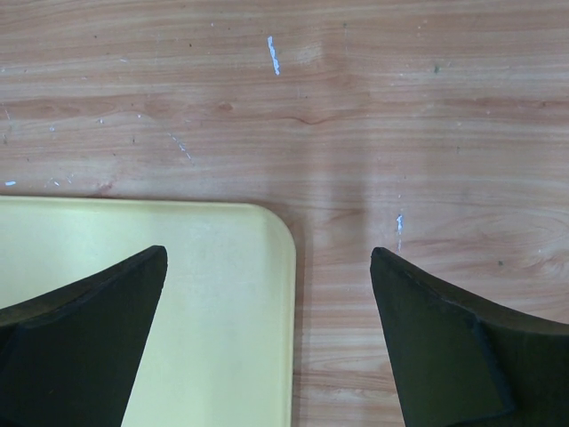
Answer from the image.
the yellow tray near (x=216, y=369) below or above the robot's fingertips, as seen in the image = below
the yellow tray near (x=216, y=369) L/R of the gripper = left
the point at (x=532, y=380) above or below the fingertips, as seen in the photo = below
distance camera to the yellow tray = 0.25 m
